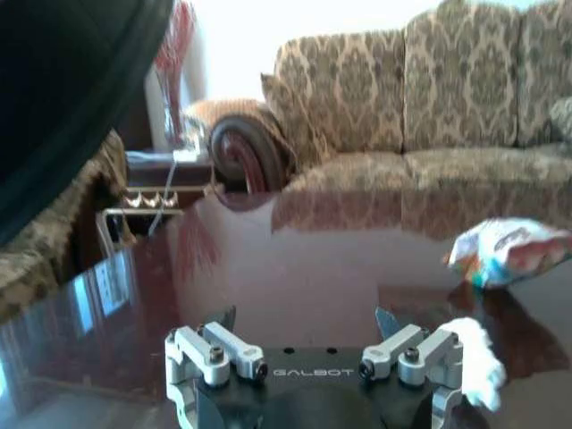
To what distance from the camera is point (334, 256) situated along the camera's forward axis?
430 millimetres

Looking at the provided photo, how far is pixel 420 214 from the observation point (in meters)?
0.55

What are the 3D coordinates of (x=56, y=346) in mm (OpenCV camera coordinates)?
(-247, 102, 307)

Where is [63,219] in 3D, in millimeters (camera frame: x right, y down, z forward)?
(-618, 0, 794)

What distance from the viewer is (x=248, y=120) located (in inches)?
47.02

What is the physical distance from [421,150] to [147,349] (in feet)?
4.90

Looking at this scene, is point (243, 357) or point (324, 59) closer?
point (243, 357)

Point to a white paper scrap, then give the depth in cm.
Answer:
(474, 357), 20.8 cm

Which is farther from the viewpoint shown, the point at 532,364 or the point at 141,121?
the point at 141,121

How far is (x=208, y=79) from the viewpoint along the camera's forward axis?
211.5 centimetres

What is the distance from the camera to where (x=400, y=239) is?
0.46 metres

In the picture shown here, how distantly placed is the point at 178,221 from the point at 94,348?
0.36 metres

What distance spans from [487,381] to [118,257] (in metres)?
0.52

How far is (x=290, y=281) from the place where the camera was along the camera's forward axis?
0.38 m

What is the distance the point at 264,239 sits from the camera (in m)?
0.51

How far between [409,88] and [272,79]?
0.77 metres

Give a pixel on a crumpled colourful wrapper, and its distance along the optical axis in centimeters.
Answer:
[504,249], 28.6 centimeters

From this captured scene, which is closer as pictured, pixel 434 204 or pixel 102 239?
pixel 434 204

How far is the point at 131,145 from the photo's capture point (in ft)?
7.01
